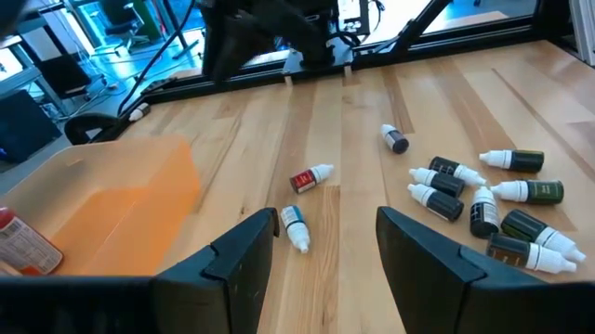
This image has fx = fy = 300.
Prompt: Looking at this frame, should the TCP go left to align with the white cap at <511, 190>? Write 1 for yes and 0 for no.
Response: 0

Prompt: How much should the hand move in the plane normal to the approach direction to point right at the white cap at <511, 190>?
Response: 6.4 in right / 1.7 in down

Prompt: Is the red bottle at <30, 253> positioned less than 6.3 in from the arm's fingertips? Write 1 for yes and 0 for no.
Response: 0

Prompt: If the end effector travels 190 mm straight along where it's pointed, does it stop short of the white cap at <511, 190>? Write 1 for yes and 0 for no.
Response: 0

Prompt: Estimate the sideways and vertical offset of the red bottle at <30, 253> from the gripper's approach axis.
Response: 10.6 in left / 4.6 in down

